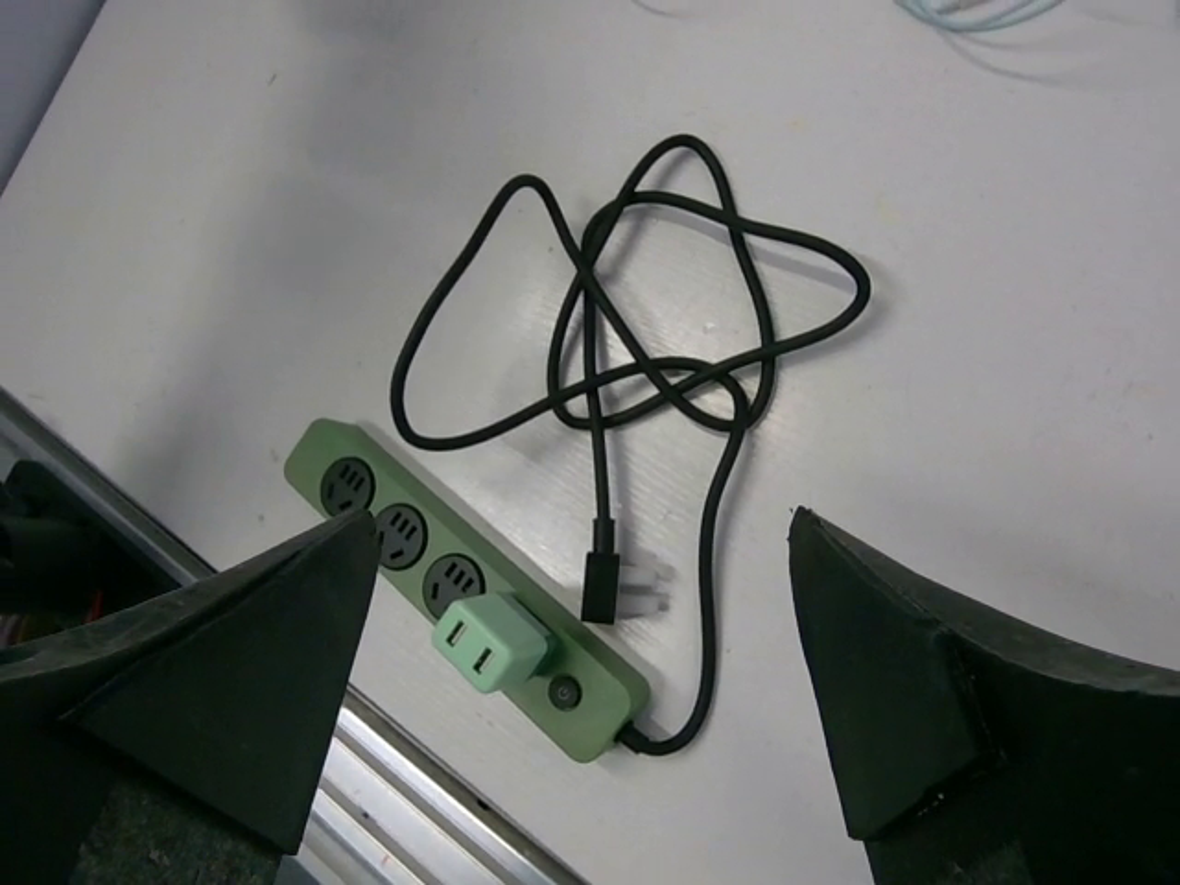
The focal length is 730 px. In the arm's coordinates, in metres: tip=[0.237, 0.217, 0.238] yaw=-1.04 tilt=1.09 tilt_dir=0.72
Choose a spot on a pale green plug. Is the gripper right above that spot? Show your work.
Pale green plug: at (485, 635)
Where the gripper would land: (755, 555)
Offset right in the picture ≈ -0.106 m
Offset up in the picture ≈ -0.036 m
Picture right, in the arm's axes = (cos(yaw), sin(yaw)) = (cos(-1.04), sin(-1.04)) = (0.506, -0.862)
Picture up, in the arm's axes = (-sin(yaw), cos(yaw)) = (0.862, 0.506)
Move = offset right × picture right + offset up × picture up = -0.106 × (0.506, -0.862) + (-0.036) × (0.862, 0.506) = (-0.085, 0.073) m
New position = tip + move = (0.237, 0.217) + (-0.085, 0.073) = (0.152, 0.290) m
Distance to move = √((-0.085)² + 0.073²) = 0.112 m
Lined up (within 0.02 m)? 0.112 ≥ 0.02, so no
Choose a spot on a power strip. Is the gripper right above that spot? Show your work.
Power strip: at (583, 692)
Where the gripper would land: (755, 555)
Offset right in the picture ≈ -0.079 m
Offset up in the picture ≈ -0.066 m
Picture right, in the arm's axes = (cos(yaw), sin(yaw)) = (cos(-1.04), sin(-1.04)) = (0.506, -0.862)
Picture up, in the arm's axes = (-sin(yaw), cos(yaw)) = (0.862, 0.506)
Move = offset right × picture right + offset up × picture up = -0.079 × (0.506, -0.862) + (-0.066) × (0.862, 0.506) = (-0.097, 0.035) m
New position = tip + move = (0.237, 0.217) + (-0.097, 0.035) = (0.140, 0.252) m
Distance to move = √((-0.097)² + 0.035²) = 0.103 m
Lined up (within 0.02 m)? 0.103 ≥ 0.02, so no
